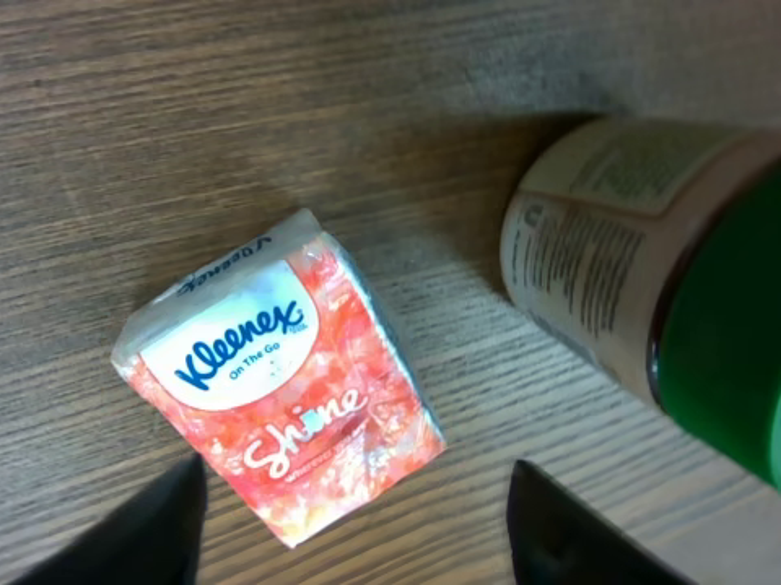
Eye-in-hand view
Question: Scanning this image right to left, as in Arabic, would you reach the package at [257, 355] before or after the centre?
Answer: after

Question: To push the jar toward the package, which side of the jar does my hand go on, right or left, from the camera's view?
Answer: right

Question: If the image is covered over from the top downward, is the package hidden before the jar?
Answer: no

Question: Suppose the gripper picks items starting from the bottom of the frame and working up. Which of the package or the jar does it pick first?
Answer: the package

